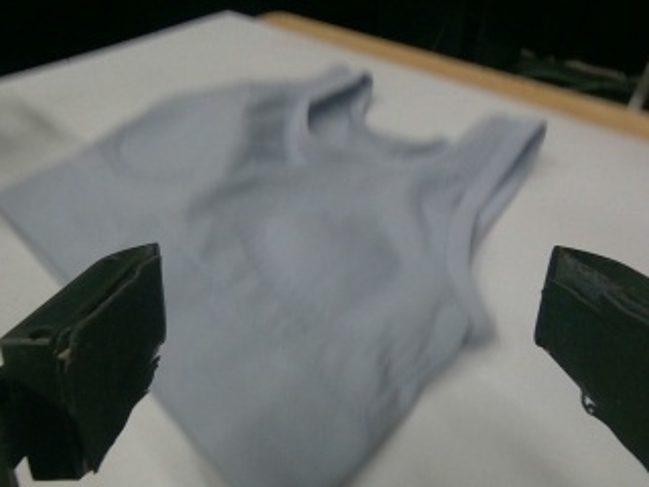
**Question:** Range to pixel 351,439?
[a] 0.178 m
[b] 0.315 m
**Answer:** [a]

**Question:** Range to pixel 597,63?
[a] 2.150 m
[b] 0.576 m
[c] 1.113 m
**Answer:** [a]

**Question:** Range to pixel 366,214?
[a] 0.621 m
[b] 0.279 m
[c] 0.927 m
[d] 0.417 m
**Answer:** [b]

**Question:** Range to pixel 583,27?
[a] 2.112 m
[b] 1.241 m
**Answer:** [a]

